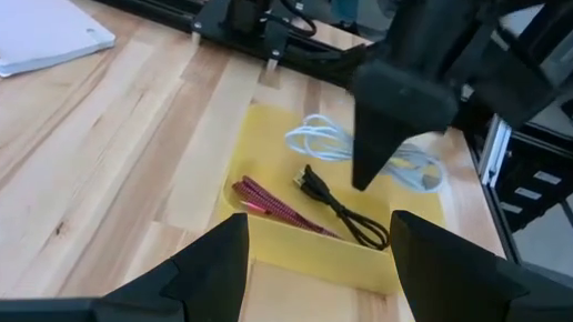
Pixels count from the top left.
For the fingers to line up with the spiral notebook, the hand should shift 309mm to the left.
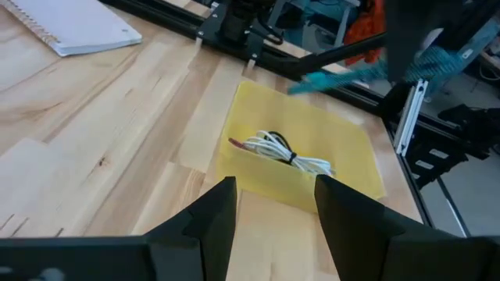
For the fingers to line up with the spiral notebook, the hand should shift 272mm to the left.
